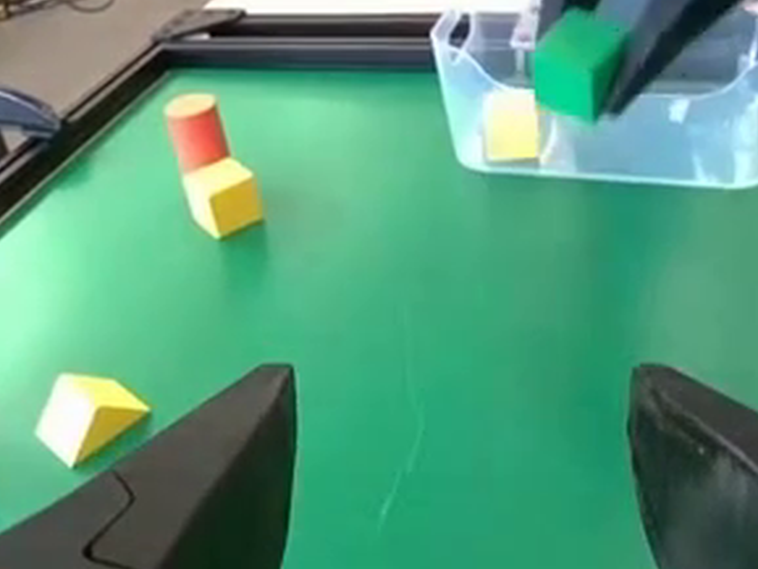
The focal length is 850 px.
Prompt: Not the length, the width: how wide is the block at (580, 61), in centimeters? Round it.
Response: 3 cm

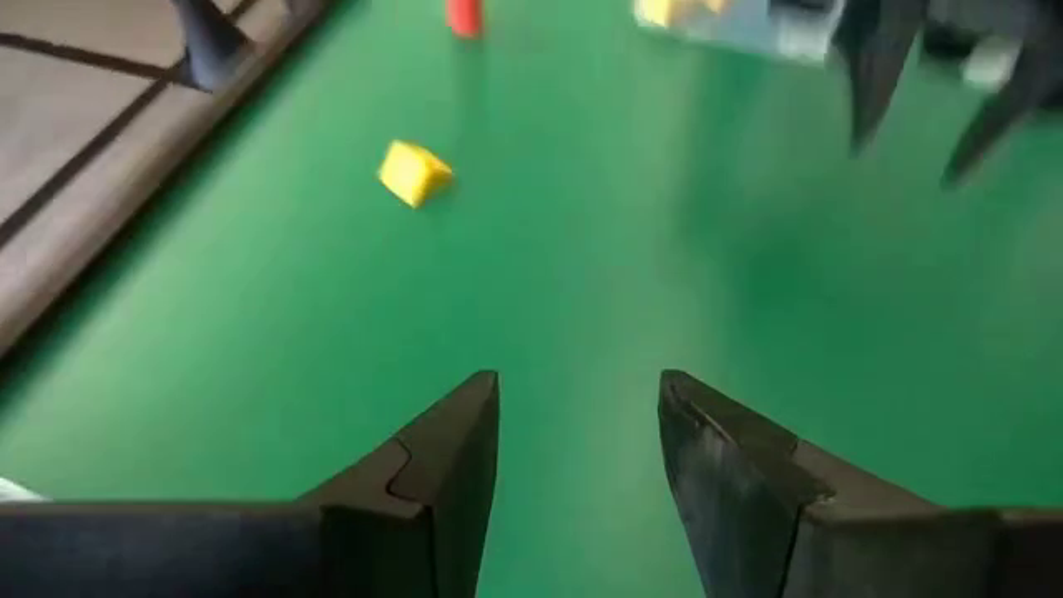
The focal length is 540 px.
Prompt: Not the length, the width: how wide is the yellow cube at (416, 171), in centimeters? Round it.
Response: 5 cm

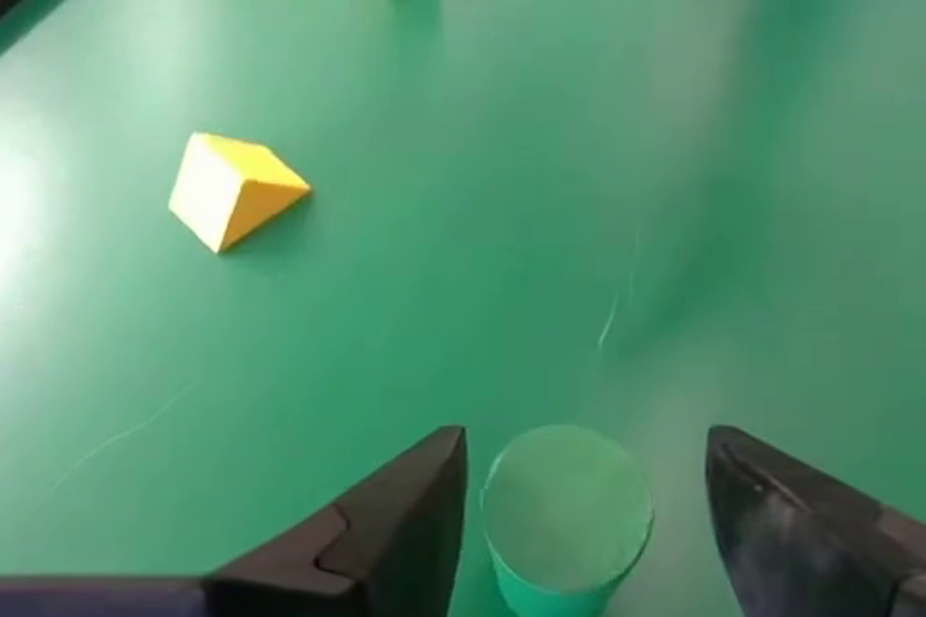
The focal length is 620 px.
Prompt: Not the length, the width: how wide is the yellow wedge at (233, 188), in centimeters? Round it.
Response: 4 cm

